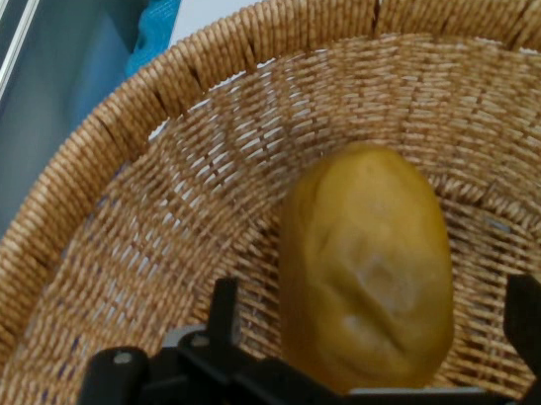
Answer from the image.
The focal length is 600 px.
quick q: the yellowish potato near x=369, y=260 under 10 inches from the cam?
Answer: Yep
